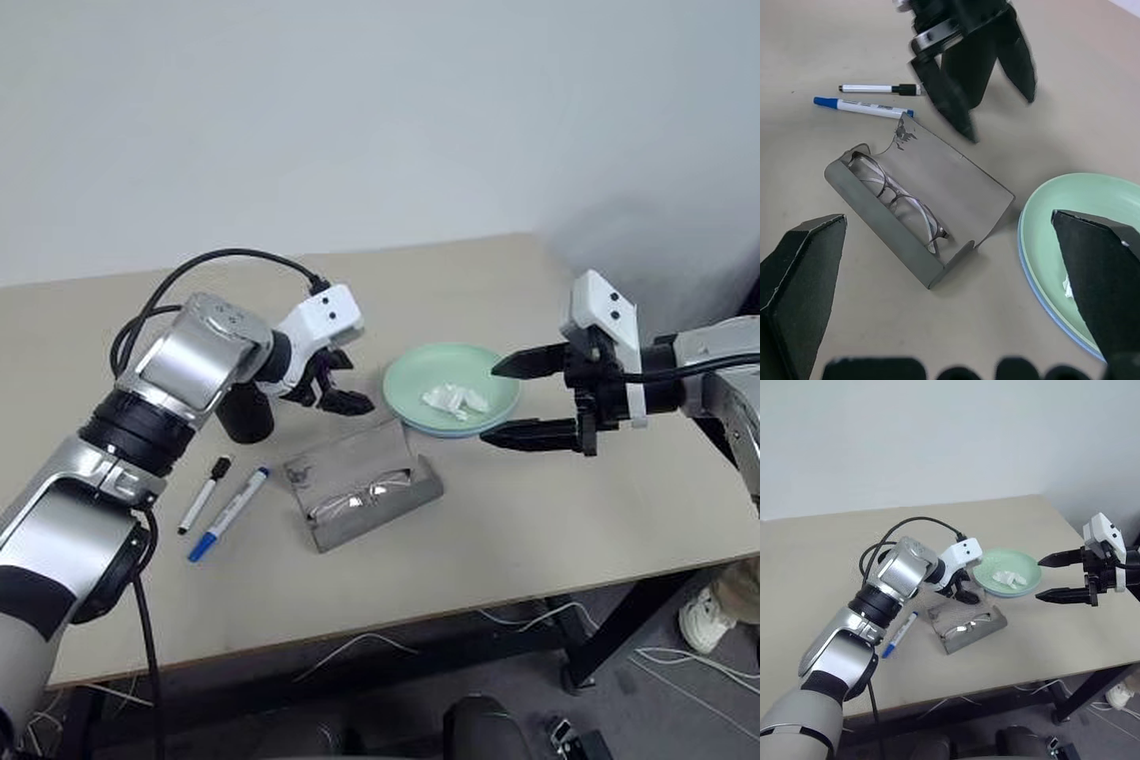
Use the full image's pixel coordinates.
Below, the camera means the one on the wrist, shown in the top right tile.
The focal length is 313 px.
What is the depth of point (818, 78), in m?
0.433
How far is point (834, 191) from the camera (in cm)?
31.7
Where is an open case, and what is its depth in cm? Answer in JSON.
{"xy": [964, 188], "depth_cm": 31.9}
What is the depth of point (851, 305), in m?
0.247
